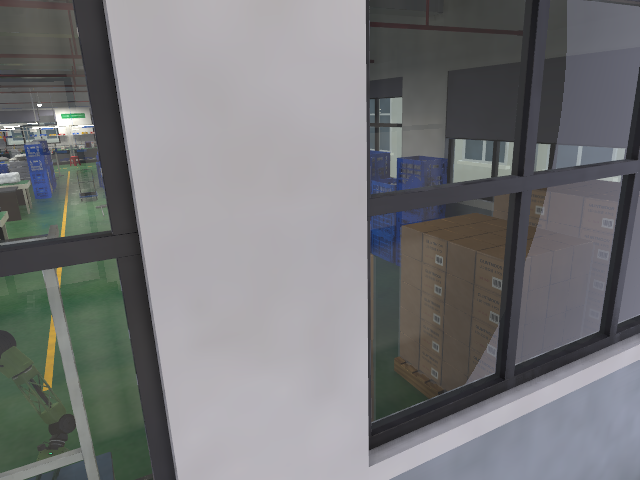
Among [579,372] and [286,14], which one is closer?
[286,14]

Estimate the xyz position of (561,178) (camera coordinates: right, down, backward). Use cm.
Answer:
(101.0, -25.7, -188.8)

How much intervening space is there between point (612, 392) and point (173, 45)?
2636mm

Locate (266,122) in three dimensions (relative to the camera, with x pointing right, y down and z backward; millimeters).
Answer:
(-139, -305, -1172)

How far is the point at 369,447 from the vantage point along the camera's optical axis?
1727 millimetres

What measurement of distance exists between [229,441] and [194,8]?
3.846ft

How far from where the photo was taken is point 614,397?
2412 millimetres

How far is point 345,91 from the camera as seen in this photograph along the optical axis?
49.46 inches

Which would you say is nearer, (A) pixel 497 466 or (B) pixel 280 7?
(B) pixel 280 7

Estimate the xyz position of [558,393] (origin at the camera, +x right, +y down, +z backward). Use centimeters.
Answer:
(113.1, 72.8, -214.1)

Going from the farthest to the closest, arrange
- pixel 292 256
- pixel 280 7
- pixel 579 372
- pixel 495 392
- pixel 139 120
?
pixel 579 372 > pixel 495 392 > pixel 292 256 > pixel 280 7 > pixel 139 120

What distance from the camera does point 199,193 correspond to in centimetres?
113.4

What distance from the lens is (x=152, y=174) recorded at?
3.516 feet

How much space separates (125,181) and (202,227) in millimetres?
215

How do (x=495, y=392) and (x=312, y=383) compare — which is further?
(x=495, y=392)

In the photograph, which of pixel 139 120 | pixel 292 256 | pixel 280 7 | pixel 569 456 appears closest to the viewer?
pixel 139 120

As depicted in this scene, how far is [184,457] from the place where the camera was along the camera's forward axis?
4.226 feet

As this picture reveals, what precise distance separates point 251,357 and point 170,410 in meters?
0.256

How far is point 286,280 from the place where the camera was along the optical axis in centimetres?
130.9

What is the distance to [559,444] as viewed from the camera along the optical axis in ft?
7.405

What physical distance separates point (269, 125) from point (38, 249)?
2.063 ft

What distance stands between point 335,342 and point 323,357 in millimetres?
60

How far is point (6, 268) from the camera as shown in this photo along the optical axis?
1036 mm
